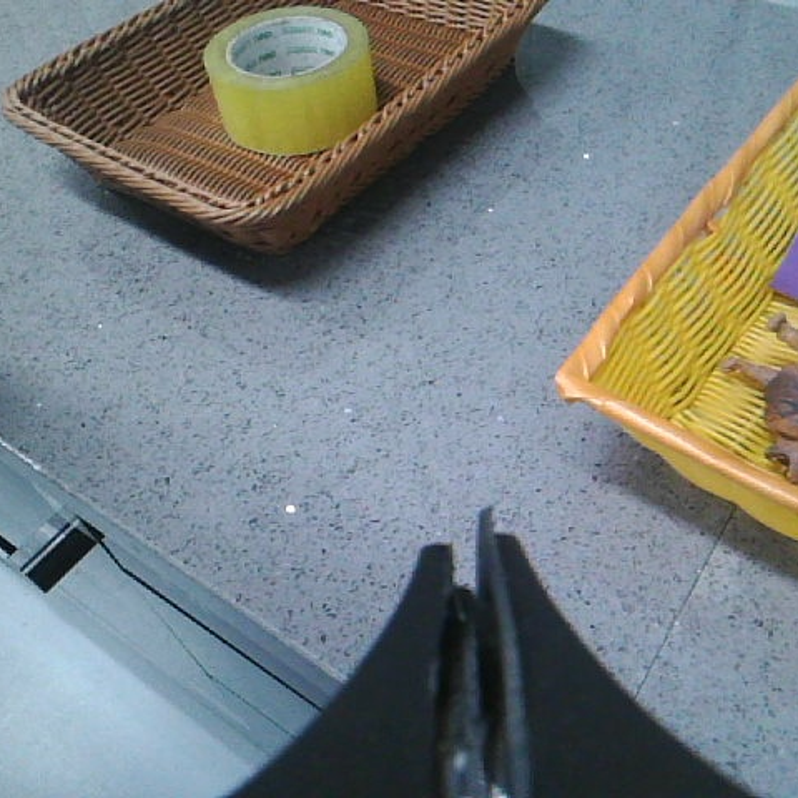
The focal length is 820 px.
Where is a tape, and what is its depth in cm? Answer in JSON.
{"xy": [308, 49], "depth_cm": 58.0}
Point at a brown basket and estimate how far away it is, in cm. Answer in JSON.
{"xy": [123, 103], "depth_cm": 58.5}
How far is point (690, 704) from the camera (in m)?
0.32
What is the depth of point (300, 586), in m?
0.36
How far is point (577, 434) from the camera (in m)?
0.41
